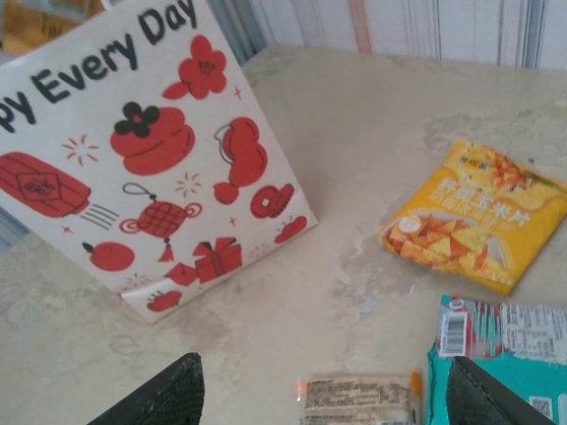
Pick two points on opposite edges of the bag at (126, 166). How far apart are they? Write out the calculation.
Real size: about 19.6 cm
Endpoints: (22, 221), (255, 101)
Apparent size = sqrt((255 - 22)^2 + (221 - 101)^2) = 262 px
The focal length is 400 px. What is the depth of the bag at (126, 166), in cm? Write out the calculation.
Distance from the camera = focal length * real size / apparent size = 400 * 19.6 / 262 = 29.9 cm
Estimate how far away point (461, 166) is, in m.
0.405
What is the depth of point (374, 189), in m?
0.455
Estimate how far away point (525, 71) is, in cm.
51.5
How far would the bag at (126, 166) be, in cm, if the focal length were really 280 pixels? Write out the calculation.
Distance from the camera = focal length * real size / apparent size = 280 * 19.6 / 262 = 20.9 cm
